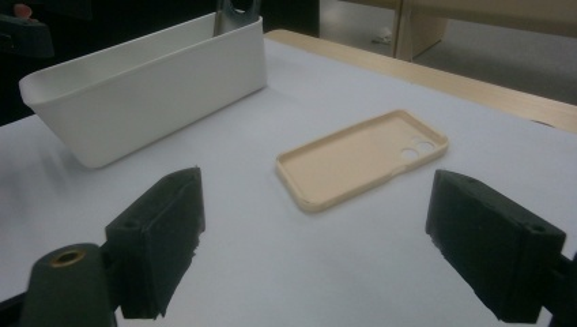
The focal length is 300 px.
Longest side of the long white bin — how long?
25.9cm

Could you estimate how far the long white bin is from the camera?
30.9cm

